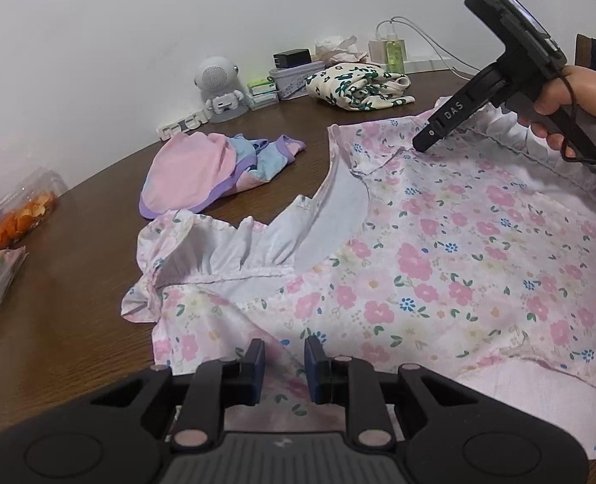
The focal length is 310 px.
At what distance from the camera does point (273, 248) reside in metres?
0.222

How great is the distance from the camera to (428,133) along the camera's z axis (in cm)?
26.1

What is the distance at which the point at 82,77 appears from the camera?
0.464m

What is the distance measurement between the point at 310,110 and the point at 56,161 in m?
0.563

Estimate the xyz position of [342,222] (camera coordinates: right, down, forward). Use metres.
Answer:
(0.034, -0.015, 0.241)

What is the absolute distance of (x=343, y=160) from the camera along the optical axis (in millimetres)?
290

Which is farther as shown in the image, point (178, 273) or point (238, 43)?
point (238, 43)

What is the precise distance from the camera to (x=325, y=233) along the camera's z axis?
0.234 metres

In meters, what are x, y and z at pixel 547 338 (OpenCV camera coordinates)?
(0.146, 0.051, 0.132)

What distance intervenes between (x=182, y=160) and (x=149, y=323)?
21.1 centimetres

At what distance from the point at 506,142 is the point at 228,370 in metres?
0.368

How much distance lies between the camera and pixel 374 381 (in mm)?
82

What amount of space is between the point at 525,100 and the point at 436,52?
0.600 m

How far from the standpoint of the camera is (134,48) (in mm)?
474

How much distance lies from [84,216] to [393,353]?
0.475 meters

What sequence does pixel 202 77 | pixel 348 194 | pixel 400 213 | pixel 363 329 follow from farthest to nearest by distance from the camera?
1. pixel 202 77
2. pixel 348 194
3. pixel 400 213
4. pixel 363 329

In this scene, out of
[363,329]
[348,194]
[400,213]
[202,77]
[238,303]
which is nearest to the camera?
[363,329]

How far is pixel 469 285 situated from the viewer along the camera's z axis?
175 mm

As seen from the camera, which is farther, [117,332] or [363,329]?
[117,332]

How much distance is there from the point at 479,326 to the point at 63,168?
0.781 m

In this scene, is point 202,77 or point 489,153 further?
point 202,77

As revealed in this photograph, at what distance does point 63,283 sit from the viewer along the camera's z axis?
28.3cm

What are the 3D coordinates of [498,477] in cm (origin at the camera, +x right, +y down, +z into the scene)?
(4.0, 4.3, 3.7)
